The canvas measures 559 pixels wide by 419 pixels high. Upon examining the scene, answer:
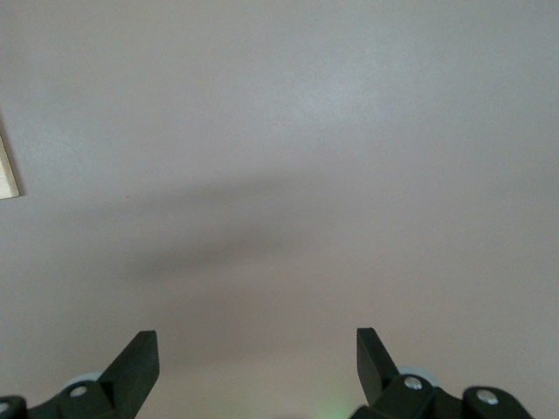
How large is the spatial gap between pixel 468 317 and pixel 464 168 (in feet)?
0.928

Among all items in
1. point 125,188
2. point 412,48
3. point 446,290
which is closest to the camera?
point 412,48

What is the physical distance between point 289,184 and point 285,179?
1.2cm

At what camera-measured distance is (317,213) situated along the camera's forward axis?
1.926 feet

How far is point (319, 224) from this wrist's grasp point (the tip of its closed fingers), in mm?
436

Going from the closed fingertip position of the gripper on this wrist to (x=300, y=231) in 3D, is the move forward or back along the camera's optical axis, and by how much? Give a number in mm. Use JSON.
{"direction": "forward", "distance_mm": 430}

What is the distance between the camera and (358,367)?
15.3 cm

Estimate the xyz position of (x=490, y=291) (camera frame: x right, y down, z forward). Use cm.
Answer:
(38.6, 15.0, 61.9)

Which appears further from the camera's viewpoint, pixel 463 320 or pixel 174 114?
pixel 463 320

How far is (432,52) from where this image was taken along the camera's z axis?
1.736 ft

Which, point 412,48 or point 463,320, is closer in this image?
point 412,48

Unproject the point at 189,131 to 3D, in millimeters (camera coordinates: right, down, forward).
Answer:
(-151, -131, 556)

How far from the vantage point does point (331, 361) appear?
0.651 m

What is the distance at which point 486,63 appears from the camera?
532mm

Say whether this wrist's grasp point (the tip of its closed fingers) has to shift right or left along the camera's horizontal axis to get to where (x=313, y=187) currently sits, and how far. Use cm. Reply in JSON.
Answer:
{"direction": "right", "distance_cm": 6.4}

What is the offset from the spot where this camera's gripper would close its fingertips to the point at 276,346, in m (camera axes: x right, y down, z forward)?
(0.001, 0.198, 0.479)

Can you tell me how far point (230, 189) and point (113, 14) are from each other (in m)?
0.324

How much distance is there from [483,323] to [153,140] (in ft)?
2.243

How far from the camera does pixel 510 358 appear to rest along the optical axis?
2.130 ft

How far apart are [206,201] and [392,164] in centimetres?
32.2

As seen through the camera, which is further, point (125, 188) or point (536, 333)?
point (536, 333)

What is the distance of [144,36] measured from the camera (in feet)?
1.720

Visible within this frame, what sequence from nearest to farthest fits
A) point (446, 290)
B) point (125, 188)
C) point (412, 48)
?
point (412, 48)
point (125, 188)
point (446, 290)

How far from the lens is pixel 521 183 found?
0.575 metres

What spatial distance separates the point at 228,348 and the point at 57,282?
339 mm

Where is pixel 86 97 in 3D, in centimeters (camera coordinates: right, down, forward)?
(-31.6, -18.5, 54.4)

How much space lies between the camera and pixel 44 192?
578mm
